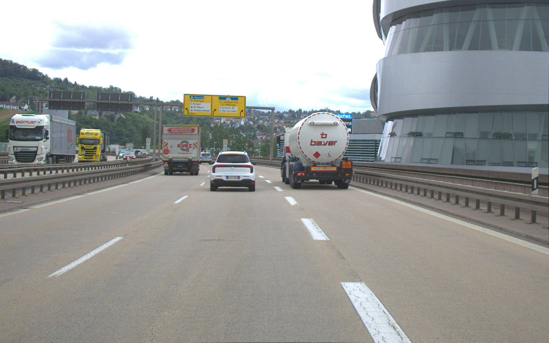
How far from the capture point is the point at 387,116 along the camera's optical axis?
7501cm

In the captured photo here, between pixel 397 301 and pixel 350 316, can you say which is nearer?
pixel 350 316

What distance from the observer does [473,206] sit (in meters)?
27.5

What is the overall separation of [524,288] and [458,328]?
2.94m

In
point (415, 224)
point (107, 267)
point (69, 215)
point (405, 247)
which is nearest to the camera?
point (107, 267)

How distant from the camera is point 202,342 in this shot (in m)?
8.03

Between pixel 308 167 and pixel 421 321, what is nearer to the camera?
pixel 421 321

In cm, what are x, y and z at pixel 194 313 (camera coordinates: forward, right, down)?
(943, -76, 140)

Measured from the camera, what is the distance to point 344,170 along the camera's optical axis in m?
41.7

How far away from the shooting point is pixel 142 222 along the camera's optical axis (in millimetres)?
21439

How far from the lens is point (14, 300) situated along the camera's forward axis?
33.2 ft

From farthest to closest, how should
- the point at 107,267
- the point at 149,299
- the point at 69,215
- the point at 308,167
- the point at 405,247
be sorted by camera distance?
the point at 308,167
the point at 69,215
the point at 405,247
the point at 107,267
the point at 149,299

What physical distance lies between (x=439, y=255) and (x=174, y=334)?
7630mm

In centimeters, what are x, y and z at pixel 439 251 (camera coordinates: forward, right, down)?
(1574, 267, 134)

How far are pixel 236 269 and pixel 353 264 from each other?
1833 mm

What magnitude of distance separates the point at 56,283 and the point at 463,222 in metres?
13.1

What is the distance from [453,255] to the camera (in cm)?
1514

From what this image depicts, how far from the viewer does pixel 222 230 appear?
19.4 m

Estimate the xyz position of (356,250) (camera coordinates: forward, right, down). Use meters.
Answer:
(15.88, 1.37, 1.32)

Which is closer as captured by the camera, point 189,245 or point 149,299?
point 149,299

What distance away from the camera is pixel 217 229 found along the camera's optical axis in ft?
65.6

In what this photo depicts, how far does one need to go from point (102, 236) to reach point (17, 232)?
6.10ft

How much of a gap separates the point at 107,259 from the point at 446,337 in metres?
6.76
